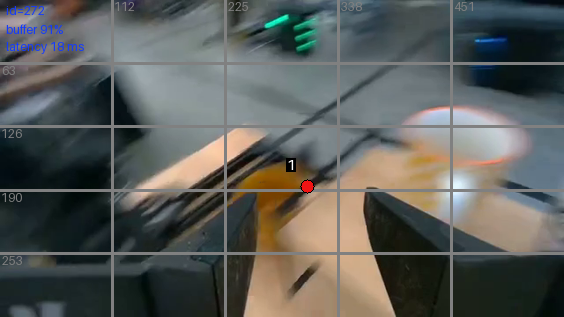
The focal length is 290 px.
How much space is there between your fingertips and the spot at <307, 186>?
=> 0.355 m
